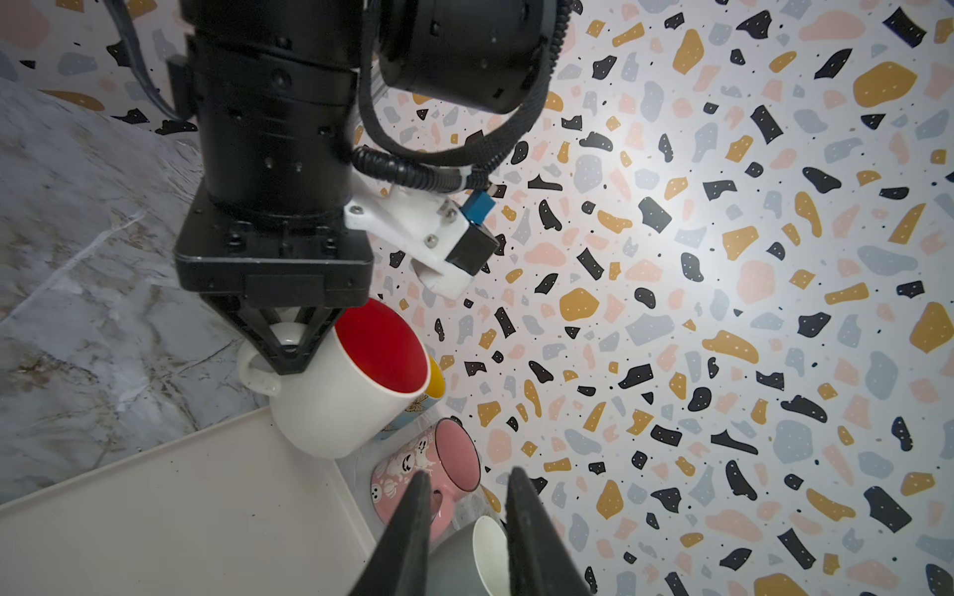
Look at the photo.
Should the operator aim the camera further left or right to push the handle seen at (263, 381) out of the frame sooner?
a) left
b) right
b)
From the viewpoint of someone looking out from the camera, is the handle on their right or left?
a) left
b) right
a)
